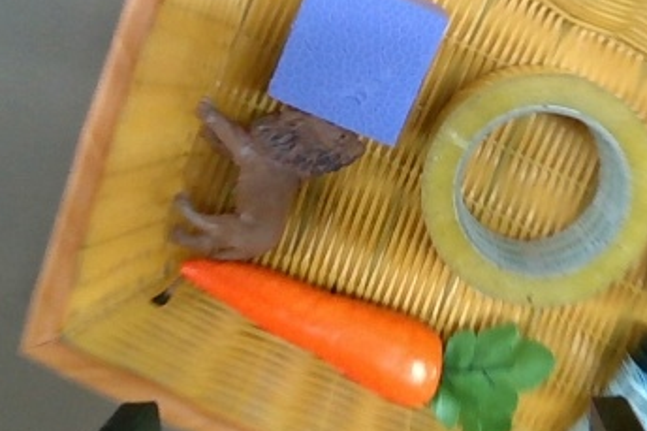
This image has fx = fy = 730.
In the pointing direction, the distance still to close between the jaws and the tape located at [544, 185] is 22.1 cm.
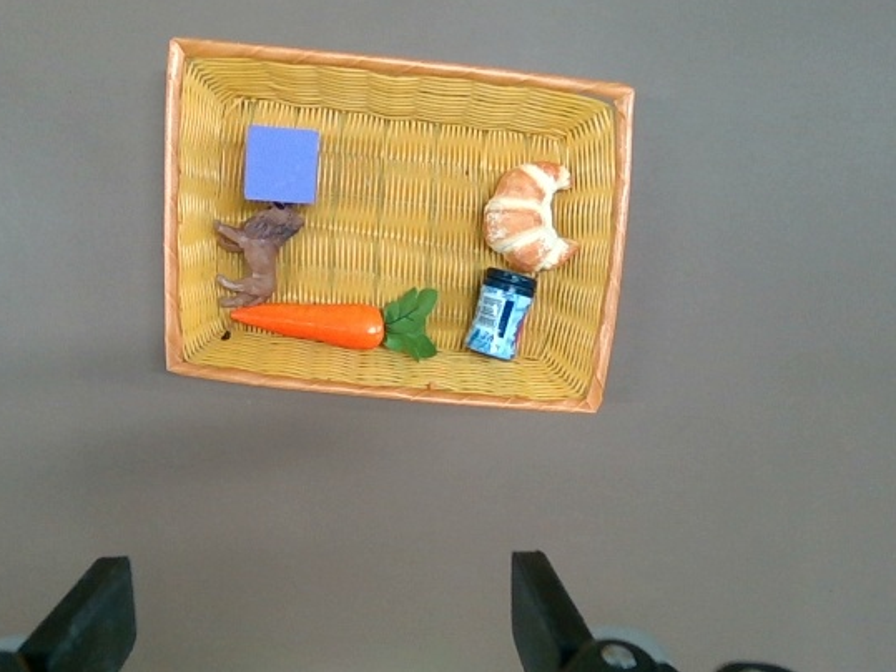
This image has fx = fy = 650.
In the pointing direction, the distance still to close between the jaws and the yellow tray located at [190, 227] is 41.5 cm.
